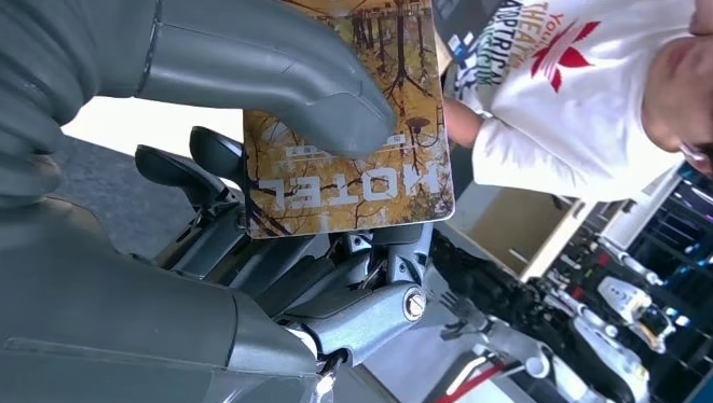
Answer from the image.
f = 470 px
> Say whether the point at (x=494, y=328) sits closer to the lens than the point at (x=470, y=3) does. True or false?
false
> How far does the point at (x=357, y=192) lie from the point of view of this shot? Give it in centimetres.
12.3
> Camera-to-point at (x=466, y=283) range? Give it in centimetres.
197.6
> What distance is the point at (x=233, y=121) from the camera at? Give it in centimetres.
44.8
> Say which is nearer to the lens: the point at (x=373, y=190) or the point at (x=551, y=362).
point at (x=373, y=190)
